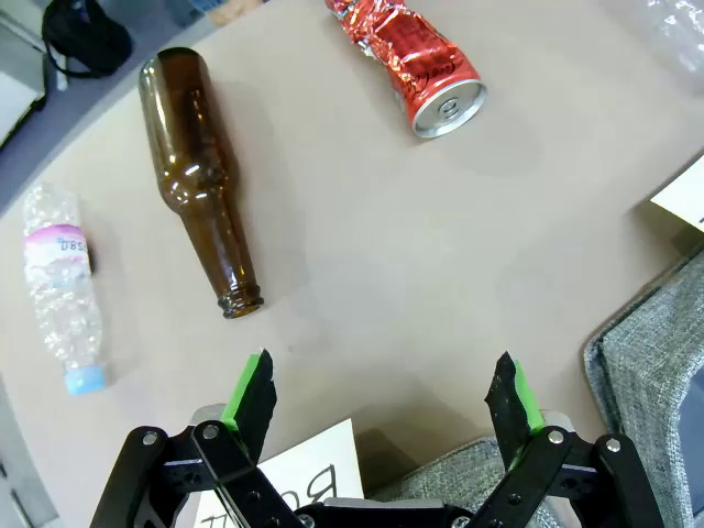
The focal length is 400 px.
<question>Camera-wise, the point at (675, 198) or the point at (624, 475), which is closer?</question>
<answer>The point at (624, 475).</answer>
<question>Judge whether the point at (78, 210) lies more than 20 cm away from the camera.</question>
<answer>Yes.</answer>
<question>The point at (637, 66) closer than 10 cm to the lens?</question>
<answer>No.</answer>
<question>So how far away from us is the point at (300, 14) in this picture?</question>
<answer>27.6 cm.</answer>
